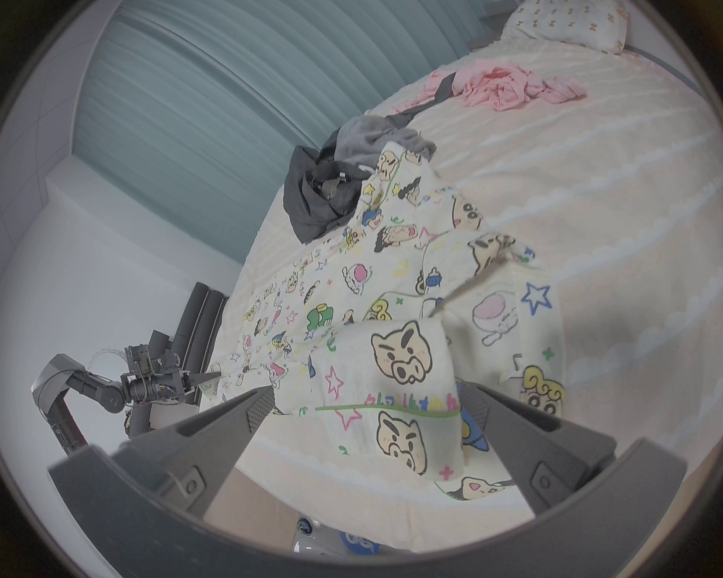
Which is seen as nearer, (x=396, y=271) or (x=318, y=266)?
(x=396, y=271)

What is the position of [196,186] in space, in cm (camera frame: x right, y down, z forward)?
(-151.8, -94.2, 136.4)

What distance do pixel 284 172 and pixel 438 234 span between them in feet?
5.481

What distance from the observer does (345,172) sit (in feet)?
1.190

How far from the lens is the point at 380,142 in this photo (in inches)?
12.79

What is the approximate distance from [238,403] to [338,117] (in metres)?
1.593

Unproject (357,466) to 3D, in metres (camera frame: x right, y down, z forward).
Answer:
(-0.004, 0.162, 0.144)

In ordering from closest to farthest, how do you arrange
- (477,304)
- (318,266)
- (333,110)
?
(477,304), (318,266), (333,110)

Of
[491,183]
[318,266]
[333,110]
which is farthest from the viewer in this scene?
[333,110]

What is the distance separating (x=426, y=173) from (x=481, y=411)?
25.9cm

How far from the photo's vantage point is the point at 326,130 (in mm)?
1164

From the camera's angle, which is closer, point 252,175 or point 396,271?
point 396,271

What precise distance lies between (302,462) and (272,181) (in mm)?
1832

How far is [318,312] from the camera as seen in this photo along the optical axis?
282 millimetres

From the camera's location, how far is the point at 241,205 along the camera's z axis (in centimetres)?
162.1

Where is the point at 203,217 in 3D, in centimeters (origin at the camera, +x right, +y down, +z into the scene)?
(-162.0, -73.3, 163.5)

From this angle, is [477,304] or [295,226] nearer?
[477,304]

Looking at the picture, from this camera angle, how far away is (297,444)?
0.195 m

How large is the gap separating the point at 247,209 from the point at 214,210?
366 mm

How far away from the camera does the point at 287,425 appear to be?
0.713ft

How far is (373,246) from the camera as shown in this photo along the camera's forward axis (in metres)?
0.264

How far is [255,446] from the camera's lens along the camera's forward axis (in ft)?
0.785

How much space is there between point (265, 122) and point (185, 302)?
183.6 centimetres
